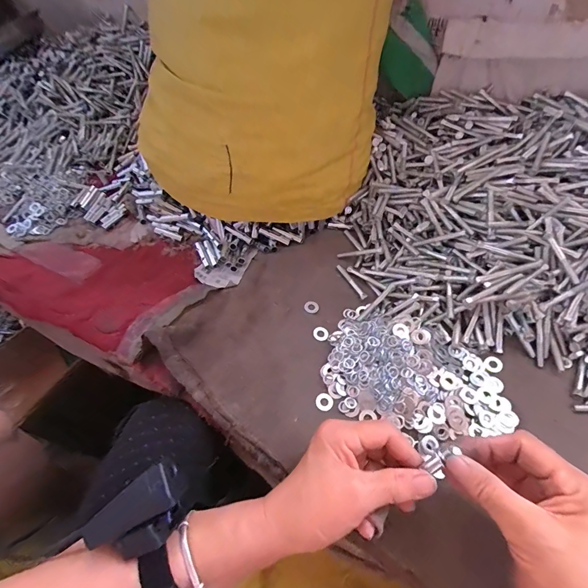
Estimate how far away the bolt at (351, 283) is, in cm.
41.8
